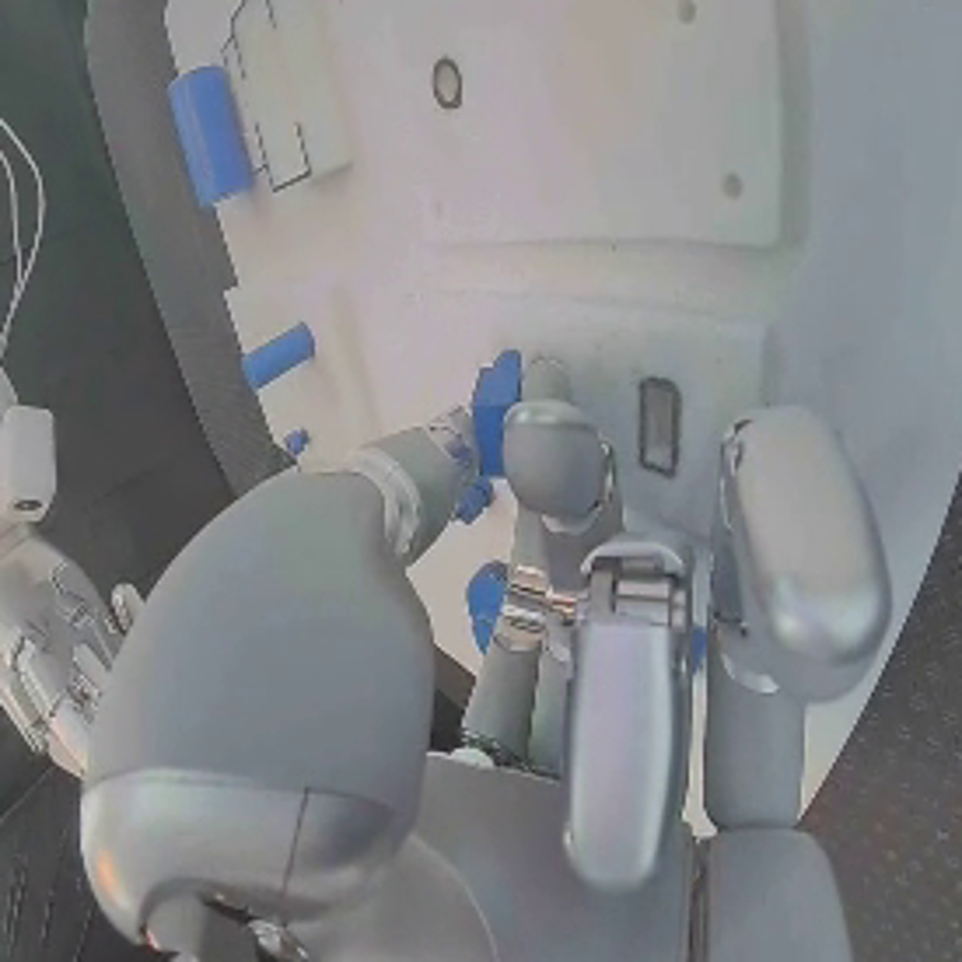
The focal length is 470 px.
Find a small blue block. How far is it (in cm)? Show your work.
Position in the image: (204, 103)
Edges: (195, 73), (226, 198)
Span in pixels = √((226 - 195)² + (198 - 73)²) = 129 px
Real span ≈ 6.0 cm
Depth = focal length × real span / span in pixels = 470 × 6.0 / 129 = 21.9 cm
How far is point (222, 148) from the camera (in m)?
0.22
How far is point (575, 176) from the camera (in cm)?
10.7
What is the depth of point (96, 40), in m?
0.36
